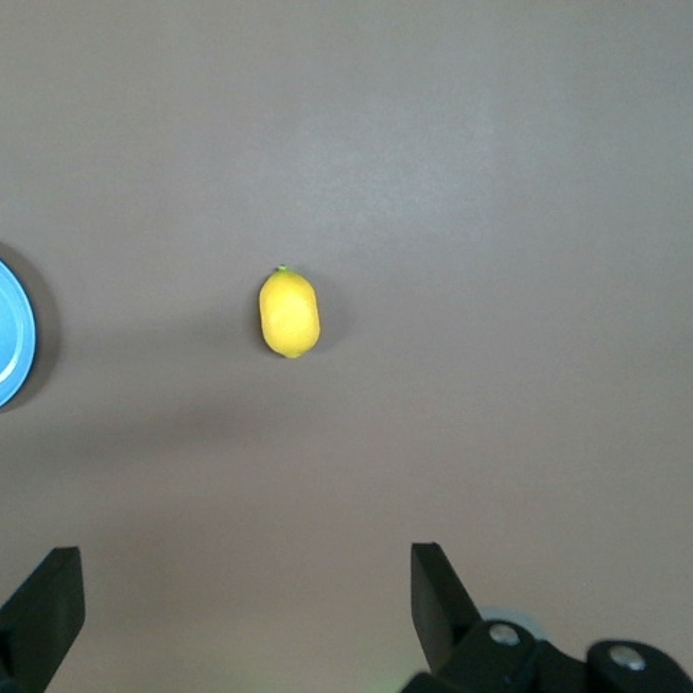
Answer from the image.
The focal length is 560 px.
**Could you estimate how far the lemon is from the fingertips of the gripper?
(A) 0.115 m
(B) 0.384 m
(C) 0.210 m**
B

